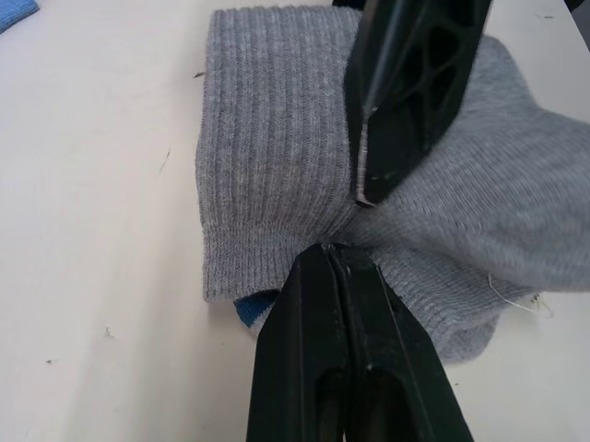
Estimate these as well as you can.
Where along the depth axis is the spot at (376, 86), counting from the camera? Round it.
3 inches
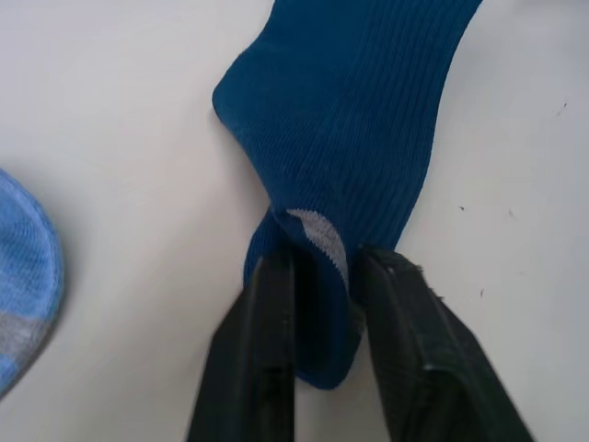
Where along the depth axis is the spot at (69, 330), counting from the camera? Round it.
4 inches
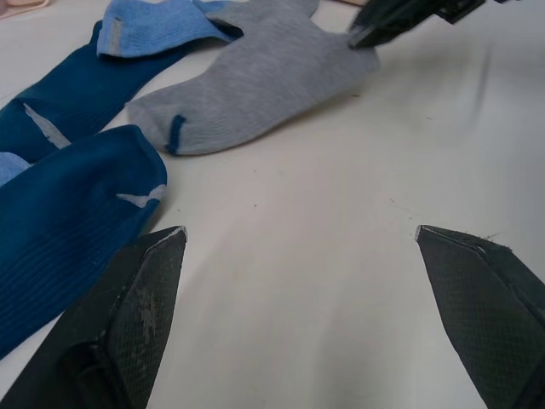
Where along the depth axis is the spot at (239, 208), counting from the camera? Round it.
8 inches
